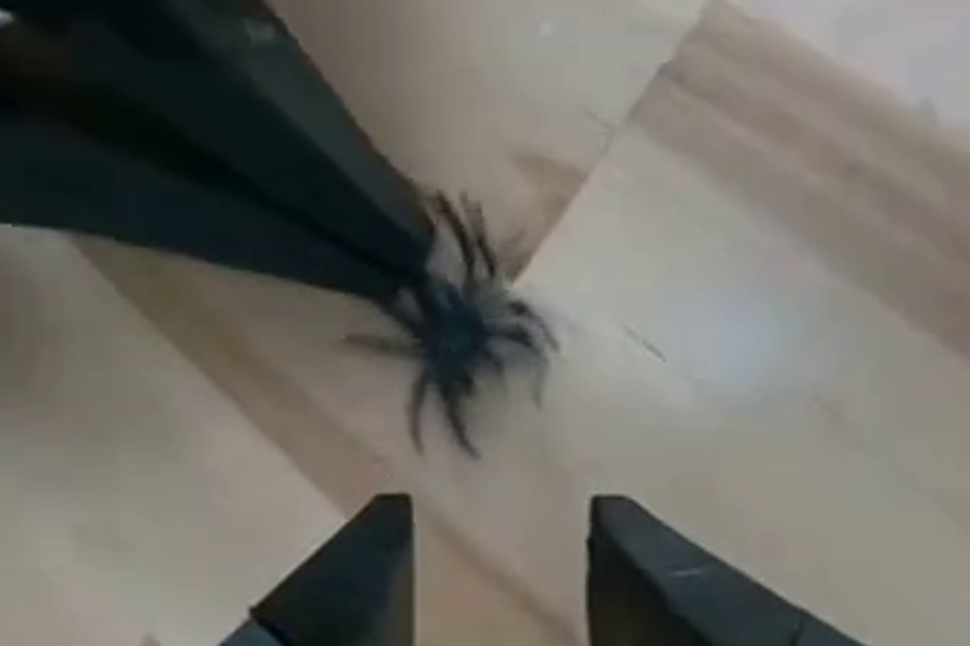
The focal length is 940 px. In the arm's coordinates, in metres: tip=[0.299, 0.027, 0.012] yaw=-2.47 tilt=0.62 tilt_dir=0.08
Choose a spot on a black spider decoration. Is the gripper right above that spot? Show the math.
Black spider decoration: at (463, 331)
Going straight down, the gripper lands at: (575, 524)
Error right in the image ≈ -0.016 m
Error up in the image ≈ 0.026 m
Image right, in the arm's axes = (cos(yaw), sin(yaw)) = (cos(-2.47), sin(-2.47)) = (-0.783, -0.622)
Image up, in the arm's axes = (-sin(yaw), cos(yaw)) = (0.622, -0.783)
Move = error right × image right + error up × image up = -0.016 × (-0.783, -0.622) + 0.026 × (0.622, -0.783) = (0.029, -0.010) m
New position = tip + move = (0.299, 0.027) + (0.029, -0.010) = (0.328, 0.017) m
Length of the move = √(0.029² + (-0.010)²) = 0.031 m
Lined up (within 0.02 m)? 0.031 ≥ 0.02, so no
